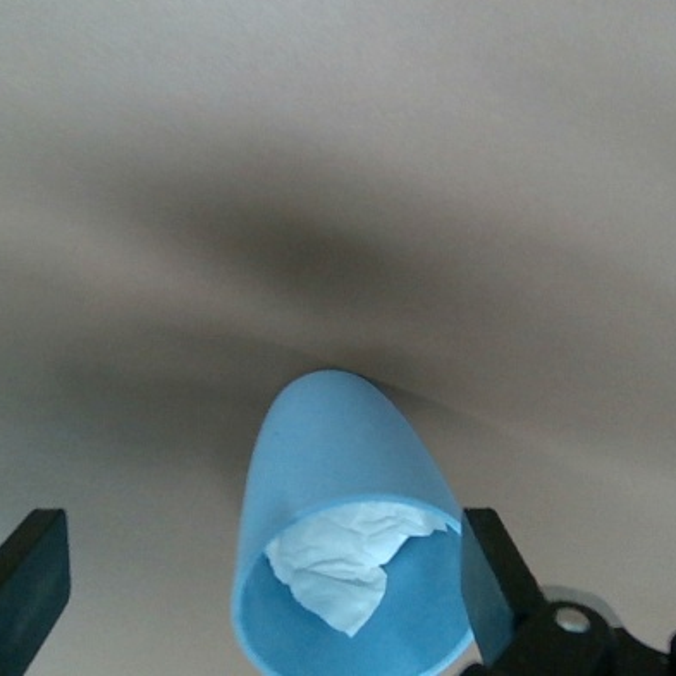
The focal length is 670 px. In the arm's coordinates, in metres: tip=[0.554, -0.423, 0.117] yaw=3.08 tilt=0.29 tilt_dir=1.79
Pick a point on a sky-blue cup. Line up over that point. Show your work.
Sky-blue cup: pixel (334, 442)
Where the gripper would land: (258, 314)
Error right in the picture ≈ 0.024 m
Error up in the picture ≈ -0.015 m
Picture right, in the arm's axes = (cos(yaw), sin(yaw)) = (cos(3.08), sin(3.08)) = (-0.998, 0.062)
Picture up, in the arm's axes = (-sin(yaw), cos(yaw)) = (-0.062, -0.998)
Move = error right × picture right + error up × picture up = 0.024 × (-0.998, 0.062) + (-0.015) × (-0.062, -0.998) = (-0.023, 0.016) m
Target = tip + move = (0.554, -0.423) + (-0.023, 0.016) = (0.531, -0.407) m
Length of the move = √((-0.023)² + 0.016²) = 0.028 m
Already lined up (within 0.02 m)? 0.028 ≥ 0.02, so no
